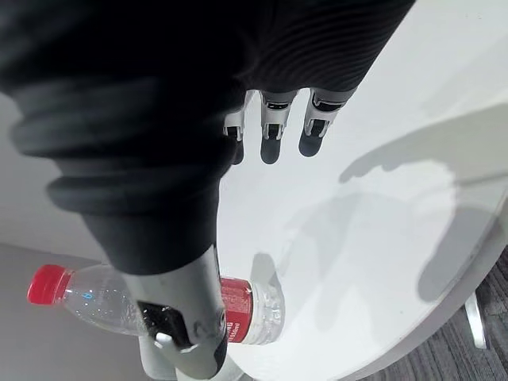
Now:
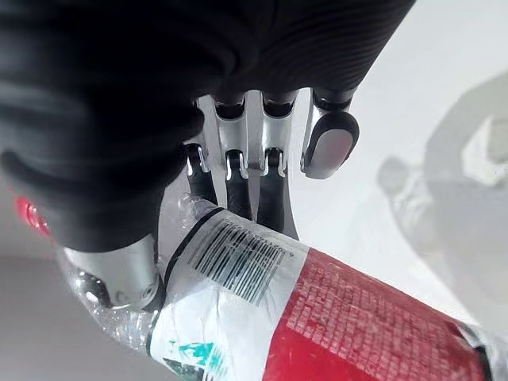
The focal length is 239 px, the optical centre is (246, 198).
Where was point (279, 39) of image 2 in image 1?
on the gripper
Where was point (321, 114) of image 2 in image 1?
on the gripper
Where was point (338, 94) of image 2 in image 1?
on the gripper
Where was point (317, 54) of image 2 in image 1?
on the gripper
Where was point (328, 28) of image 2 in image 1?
on the gripper
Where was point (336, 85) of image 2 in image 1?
on the gripper
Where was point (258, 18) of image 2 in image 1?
on the gripper
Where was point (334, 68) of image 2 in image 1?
on the gripper
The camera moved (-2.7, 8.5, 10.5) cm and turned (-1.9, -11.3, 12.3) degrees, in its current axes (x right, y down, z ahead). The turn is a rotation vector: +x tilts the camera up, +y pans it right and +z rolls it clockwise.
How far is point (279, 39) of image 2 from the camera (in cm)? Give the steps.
Match in image 1: it moves with the camera, so can't triangulate
Depth by eye: about 5.5 cm
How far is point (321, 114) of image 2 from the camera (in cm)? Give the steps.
Match in image 1: it moves with the camera, so can't triangulate
Depth by eye: about 9.2 cm
